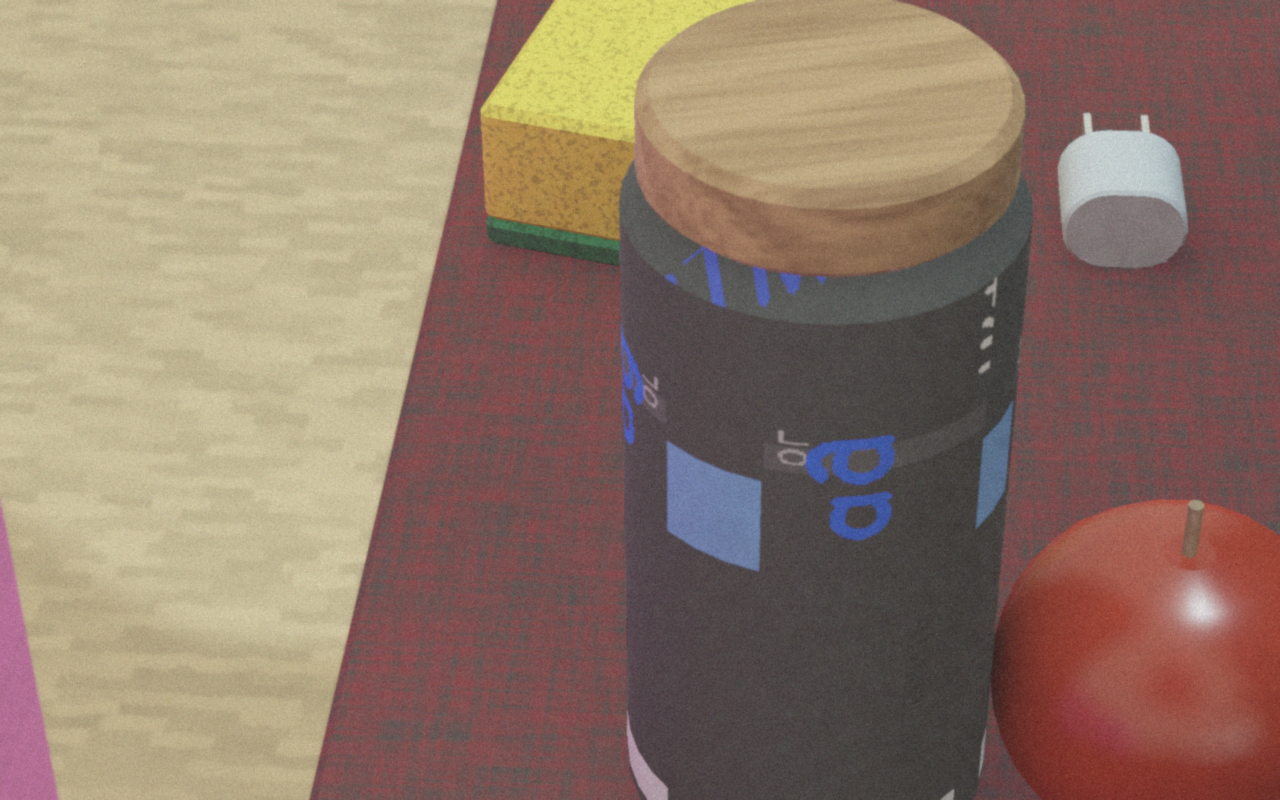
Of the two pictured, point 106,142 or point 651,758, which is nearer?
point 651,758

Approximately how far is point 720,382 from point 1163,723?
0.097m

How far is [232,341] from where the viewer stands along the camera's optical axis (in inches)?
80.11

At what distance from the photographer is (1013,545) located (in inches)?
21.77

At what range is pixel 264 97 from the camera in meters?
2.283

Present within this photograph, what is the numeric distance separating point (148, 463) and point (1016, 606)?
1503 millimetres

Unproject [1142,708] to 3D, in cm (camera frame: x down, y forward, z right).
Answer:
(4.9, 45.6, 7.9)

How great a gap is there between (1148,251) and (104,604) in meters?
1.293

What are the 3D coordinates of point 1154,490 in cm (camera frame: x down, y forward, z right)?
(1.8, 56.5, 10.1)

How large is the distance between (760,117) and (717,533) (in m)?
0.066

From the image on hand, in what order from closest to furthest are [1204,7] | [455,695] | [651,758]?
[651,758], [455,695], [1204,7]

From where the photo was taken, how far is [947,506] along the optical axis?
0.435 metres

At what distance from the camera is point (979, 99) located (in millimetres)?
415

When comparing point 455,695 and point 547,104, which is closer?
point 455,695

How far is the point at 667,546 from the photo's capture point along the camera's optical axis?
44.7 centimetres

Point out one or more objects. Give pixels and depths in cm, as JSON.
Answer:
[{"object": "jar", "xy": [818, 400], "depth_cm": 41.5}]

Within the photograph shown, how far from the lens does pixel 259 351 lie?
2.025 meters

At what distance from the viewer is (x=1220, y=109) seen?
672mm
